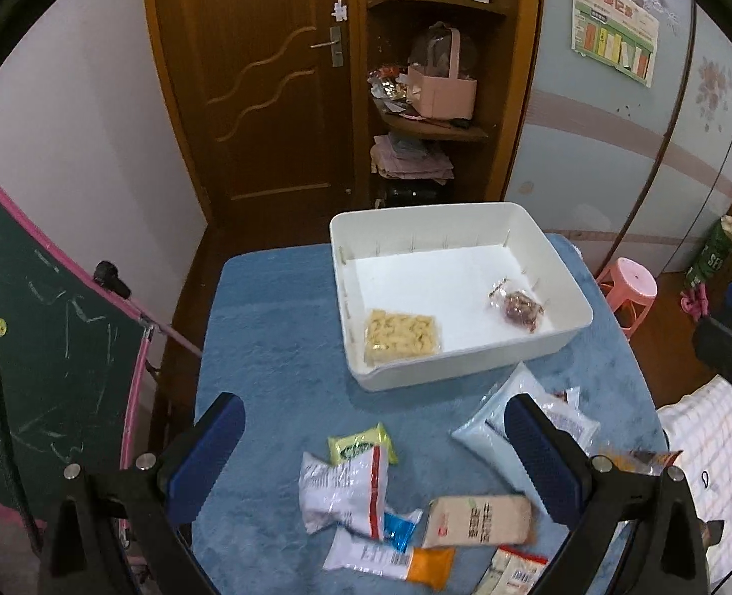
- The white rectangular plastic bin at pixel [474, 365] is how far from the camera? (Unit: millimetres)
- 332 mm.
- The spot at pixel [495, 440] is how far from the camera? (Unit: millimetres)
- 288 mm.
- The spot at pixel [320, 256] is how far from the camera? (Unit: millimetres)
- 500 mm.
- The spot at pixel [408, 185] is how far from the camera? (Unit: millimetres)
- 1110 mm.
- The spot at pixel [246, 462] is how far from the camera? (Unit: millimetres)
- 299 mm.
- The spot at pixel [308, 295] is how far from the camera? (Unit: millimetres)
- 449 mm.
